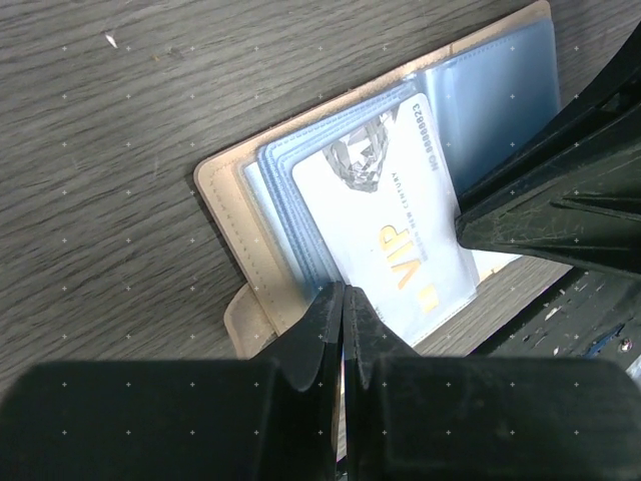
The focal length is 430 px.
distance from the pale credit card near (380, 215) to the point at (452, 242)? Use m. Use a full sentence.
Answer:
As the crow flies, the pale credit card near (380, 215) to the point at (452, 242) is 0.037 m.
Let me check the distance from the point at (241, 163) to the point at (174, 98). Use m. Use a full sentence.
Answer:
Measured point to point, the point at (241, 163) and the point at (174, 98) are 0.025 m apart.
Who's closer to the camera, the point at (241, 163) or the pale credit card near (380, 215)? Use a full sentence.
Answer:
Of the two, the point at (241, 163) and the pale credit card near (380, 215), the one nearest the camera is the point at (241, 163).
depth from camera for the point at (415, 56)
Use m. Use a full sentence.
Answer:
In camera coordinates, the point at (415, 56) has a depth of 0.153 m.
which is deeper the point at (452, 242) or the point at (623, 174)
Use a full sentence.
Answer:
Between the point at (452, 242) and the point at (623, 174), the one lying at greater depth is the point at (452, 242).
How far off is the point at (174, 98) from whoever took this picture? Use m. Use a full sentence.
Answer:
Along the camera's viewing axis, the point at (174, 98) is 0.120 m out.
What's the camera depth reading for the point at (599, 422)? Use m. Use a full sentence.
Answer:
The camera is separated from the point at (599, 422) by 0.030 m.
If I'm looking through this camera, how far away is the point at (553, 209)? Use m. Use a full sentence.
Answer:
Measured from the camera, the point at (553, 209) is 0.145 m away.
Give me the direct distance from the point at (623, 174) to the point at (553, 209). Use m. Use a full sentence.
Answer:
Between the point at (623, 174) and the point at (553, 209), the distance is 0.024 m.
